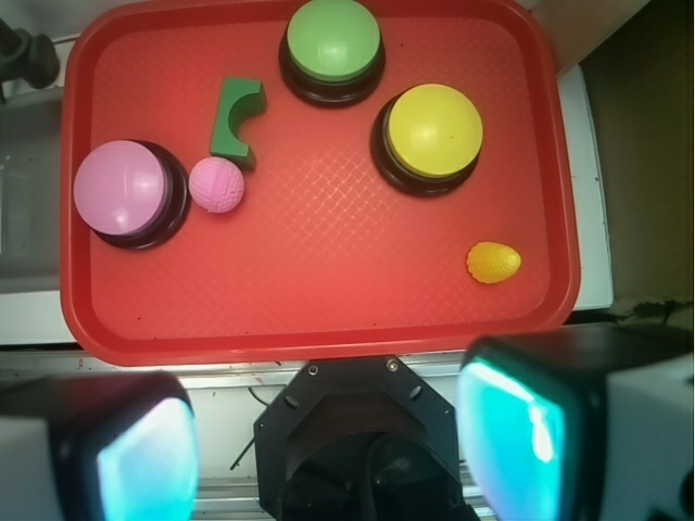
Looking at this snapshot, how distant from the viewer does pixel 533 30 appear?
292mm

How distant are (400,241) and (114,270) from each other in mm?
231

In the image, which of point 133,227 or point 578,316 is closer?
point 133,227

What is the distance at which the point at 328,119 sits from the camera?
0.294 m

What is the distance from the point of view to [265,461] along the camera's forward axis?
25.4 centimetres

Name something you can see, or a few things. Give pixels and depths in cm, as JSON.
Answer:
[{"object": "pink button", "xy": [123, 188], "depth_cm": 25.1}, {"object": "red tray", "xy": [327, 315], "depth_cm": 28.4}]

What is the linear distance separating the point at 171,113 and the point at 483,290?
29.7 cm

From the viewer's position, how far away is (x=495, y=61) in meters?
0.304

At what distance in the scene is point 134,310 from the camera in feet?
0.916

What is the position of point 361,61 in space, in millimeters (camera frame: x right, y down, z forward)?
(23, -152, 261)

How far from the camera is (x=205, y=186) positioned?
0.820 ft

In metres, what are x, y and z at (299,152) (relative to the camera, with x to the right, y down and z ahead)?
(-0.025, -0.093, 0.292)

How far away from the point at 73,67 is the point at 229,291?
23.0cm

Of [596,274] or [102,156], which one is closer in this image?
[102,156]

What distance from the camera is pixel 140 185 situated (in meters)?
0.253

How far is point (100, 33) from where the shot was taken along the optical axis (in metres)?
0.283

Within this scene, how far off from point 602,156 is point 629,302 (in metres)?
0.130
